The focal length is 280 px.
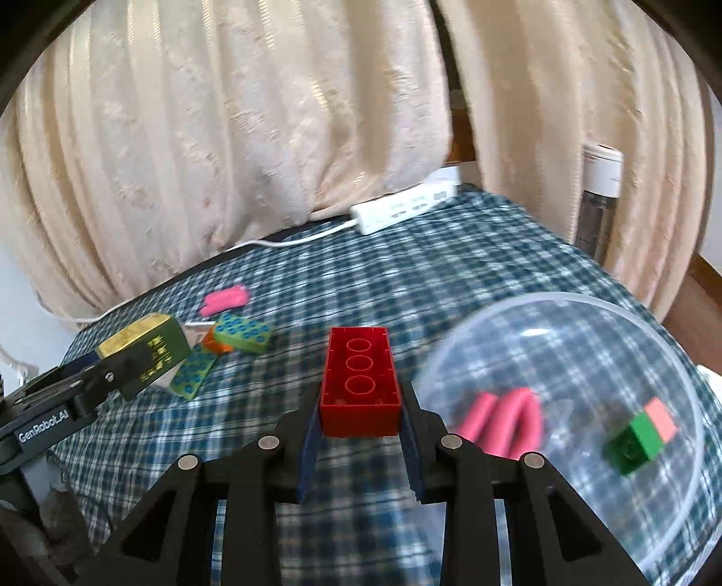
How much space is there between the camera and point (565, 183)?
1.181 feet

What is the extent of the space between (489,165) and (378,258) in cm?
33.0

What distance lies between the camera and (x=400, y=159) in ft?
1.13

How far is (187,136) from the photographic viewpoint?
1.125 feet

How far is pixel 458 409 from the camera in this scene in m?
0.18

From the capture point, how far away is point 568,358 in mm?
179

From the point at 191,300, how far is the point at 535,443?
49.3cm

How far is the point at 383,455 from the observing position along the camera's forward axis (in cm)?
16.8

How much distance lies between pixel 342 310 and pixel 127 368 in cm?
21.4

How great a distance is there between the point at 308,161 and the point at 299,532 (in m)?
0.47

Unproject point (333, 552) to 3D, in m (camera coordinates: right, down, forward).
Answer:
(-0.018, 0.143, 0.122)

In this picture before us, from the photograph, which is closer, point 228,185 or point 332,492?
point 332,492

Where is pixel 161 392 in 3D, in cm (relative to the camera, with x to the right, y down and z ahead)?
(-24.2, 9.1, 26.0)

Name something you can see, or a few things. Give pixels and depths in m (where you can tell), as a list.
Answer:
- clear plastic bowl (630, 319)
- orange brick (215, 343): 0.272 m
- red brick (360, 379): 0.113 m

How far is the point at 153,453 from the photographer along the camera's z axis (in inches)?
7.71

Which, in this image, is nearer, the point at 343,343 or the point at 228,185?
the point at 343,343

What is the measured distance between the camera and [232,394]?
23.8cm

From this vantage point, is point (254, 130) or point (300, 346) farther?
point (254, 130)
